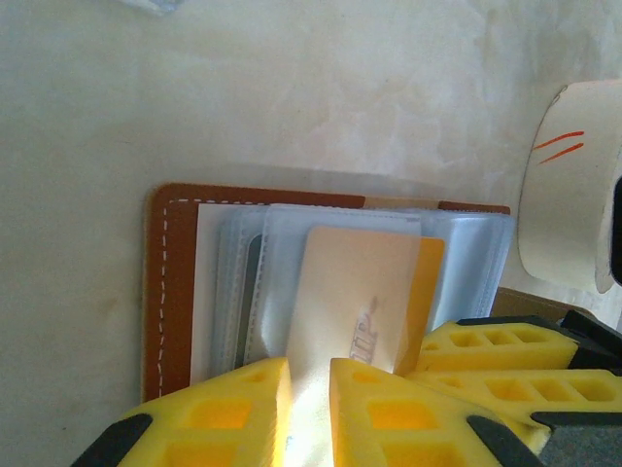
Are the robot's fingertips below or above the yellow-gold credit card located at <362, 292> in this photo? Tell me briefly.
The robot's fingertips appear below the yellow-gold credit card located at <362, 292> in the photo.
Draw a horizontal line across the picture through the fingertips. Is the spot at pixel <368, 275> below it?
No.
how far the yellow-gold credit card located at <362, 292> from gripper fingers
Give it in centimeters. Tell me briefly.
2.6 centimetres away.
